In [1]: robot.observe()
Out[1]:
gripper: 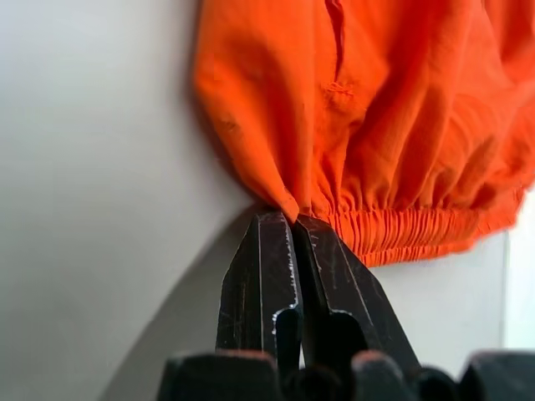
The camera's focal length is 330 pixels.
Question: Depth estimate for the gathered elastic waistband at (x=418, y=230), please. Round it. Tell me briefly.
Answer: Close to 12 cm.

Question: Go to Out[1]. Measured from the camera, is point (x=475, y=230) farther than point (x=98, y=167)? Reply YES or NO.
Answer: YES

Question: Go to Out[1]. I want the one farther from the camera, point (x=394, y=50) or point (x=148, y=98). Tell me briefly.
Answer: My answer is point (x=394, y=50).

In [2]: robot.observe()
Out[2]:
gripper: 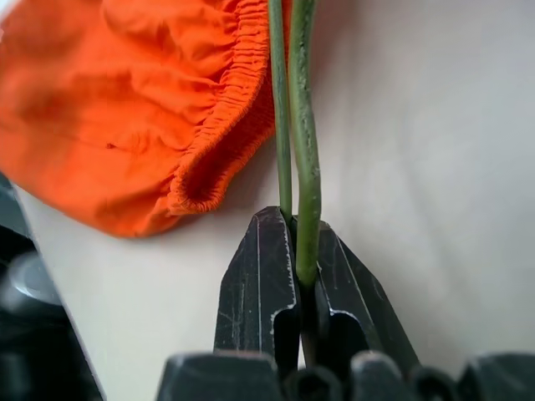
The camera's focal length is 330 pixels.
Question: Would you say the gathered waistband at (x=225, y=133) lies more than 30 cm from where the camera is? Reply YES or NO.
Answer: NO

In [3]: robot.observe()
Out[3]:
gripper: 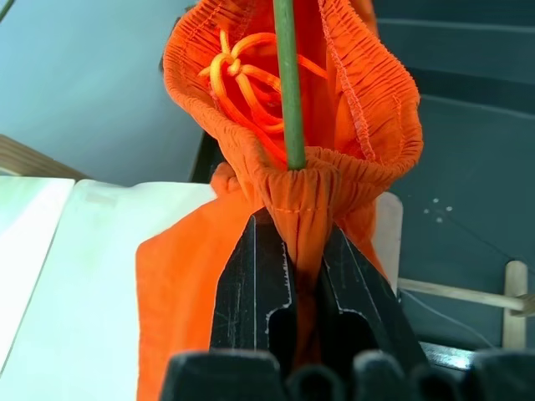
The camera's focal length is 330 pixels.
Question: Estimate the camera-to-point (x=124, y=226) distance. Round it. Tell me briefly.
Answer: About 38 cm from the camera.

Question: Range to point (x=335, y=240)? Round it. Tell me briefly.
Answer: 7 cm, roughly.

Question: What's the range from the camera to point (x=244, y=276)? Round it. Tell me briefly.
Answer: It's 6 cm away.

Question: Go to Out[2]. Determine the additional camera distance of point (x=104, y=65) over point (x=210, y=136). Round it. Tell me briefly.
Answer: About 6 cm.

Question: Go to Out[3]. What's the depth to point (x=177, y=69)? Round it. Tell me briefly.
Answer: It's 14 cm away.

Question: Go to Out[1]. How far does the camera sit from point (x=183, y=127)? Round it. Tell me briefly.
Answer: About 9 cm.

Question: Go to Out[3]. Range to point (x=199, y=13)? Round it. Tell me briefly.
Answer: The camera is 14 cm from point (x=199, y=13).

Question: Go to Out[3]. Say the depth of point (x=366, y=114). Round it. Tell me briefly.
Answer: Estimated at 12 cm.

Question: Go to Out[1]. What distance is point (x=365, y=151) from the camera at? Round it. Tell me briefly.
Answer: About 10 cm from the camera.

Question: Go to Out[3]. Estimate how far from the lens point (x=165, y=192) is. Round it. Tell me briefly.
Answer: Approximately 38 cm.

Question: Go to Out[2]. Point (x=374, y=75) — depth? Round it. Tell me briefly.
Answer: Roughly 13 cm.

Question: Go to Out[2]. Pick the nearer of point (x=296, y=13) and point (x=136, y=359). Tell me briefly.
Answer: Point (x=296, y=13), it seems.

